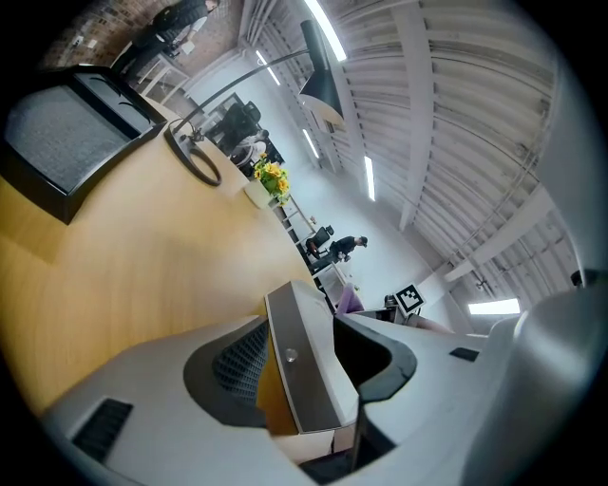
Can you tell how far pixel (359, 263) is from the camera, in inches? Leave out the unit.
133.6
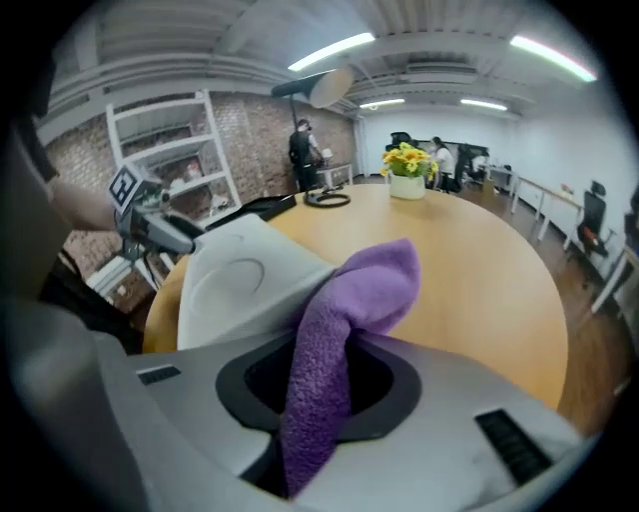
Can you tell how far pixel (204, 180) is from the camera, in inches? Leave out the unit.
46.7
